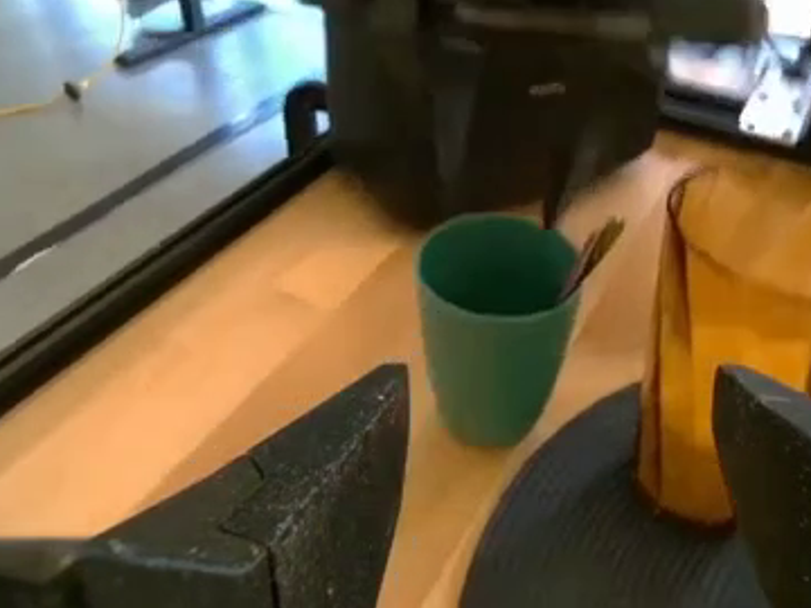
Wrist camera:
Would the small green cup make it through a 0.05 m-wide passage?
no
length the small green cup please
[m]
0.116 m
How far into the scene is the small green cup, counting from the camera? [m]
0.361 m
